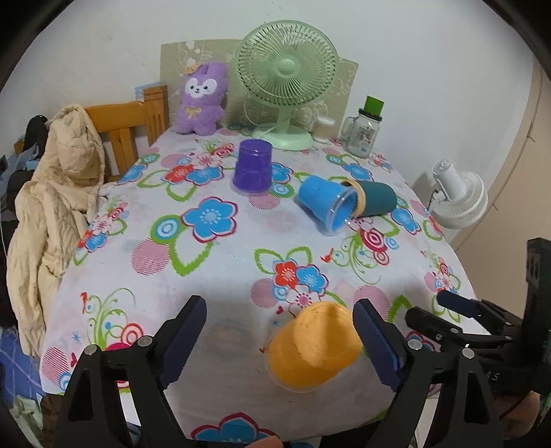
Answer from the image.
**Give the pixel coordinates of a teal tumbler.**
(377,199)

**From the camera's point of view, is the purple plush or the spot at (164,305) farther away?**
The purple plush.

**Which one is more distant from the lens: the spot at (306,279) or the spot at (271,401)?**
The spot at (306,279).

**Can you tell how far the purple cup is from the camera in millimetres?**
313 mm.

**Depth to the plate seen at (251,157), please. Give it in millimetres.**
Can't see any plate.

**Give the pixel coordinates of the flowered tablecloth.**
(207,248)

